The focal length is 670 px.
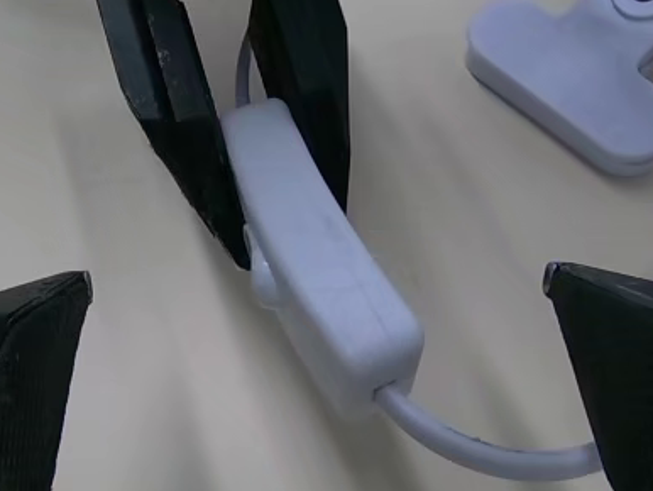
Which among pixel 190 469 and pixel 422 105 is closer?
pixel 190 469

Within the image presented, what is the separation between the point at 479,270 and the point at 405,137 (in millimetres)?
50

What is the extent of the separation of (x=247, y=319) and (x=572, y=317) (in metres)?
0.10

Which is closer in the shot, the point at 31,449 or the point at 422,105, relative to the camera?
the point at 31,449

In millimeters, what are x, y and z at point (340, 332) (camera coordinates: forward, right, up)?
(99, 2, -13)

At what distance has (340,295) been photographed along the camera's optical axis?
102 mm

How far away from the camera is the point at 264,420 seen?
0.546ft

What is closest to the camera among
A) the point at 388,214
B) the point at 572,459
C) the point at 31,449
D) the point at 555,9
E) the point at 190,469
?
the point at 31,449

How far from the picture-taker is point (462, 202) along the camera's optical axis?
207 millimetres

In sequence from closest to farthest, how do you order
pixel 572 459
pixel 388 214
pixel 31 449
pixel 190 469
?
1. pixel 31 449
2. pixel 572 459
3. pixel 190 469
4. pixel 388 214

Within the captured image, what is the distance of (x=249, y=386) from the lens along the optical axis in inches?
6.70

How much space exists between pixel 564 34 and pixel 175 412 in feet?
0.55

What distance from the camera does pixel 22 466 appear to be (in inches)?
2.83

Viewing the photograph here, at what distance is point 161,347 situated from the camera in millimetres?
172

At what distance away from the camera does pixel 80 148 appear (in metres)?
0.20

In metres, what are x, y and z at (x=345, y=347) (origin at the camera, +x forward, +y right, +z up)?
(0.098, 0.003, -0.015)

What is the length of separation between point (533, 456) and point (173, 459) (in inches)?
3.46

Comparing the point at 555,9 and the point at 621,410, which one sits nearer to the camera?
the point at 621,410

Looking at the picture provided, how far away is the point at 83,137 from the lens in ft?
0.66

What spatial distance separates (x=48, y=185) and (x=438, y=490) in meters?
0.14

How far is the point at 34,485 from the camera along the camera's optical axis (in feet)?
0.25

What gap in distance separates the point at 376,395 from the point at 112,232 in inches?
4.42

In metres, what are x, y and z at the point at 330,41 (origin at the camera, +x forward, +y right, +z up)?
(0.128, 0.001, 0.039)
